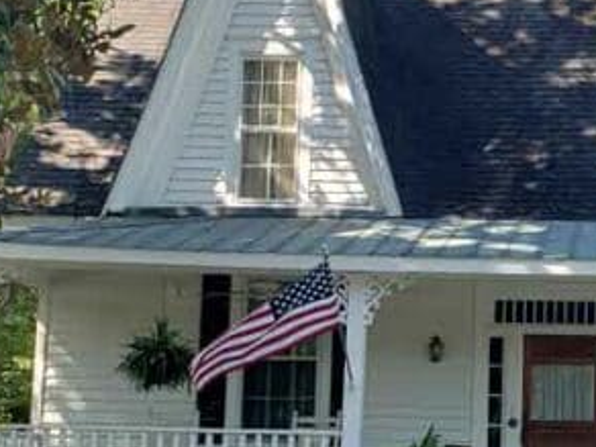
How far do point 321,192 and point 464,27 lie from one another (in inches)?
140

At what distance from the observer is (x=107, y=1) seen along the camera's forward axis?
661 inches

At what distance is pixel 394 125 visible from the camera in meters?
14.6

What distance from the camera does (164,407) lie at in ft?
47.3

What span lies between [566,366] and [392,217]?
7.91 ft

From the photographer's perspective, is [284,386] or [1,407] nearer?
[284,386]

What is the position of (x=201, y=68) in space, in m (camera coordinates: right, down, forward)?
(-1.01, -1.68, 14.77)

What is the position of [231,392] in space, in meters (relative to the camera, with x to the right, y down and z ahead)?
(-0.65, 1.77, 14.10)

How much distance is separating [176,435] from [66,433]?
1.05 meters

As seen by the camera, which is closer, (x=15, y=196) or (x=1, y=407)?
(x=15, y=196)

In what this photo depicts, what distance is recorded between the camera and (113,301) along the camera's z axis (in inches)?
574

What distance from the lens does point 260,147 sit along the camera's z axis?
1468 centimetres

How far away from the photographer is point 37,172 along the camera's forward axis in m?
15.2

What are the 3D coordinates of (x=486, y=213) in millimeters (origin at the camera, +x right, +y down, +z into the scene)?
(2031, -111, 14135)

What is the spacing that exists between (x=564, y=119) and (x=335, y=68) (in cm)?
275

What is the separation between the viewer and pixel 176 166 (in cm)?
1477

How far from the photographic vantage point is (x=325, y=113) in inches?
569

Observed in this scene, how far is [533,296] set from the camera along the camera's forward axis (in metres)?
13.6

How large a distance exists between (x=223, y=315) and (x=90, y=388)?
1671 mm

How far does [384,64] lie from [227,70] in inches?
68.9
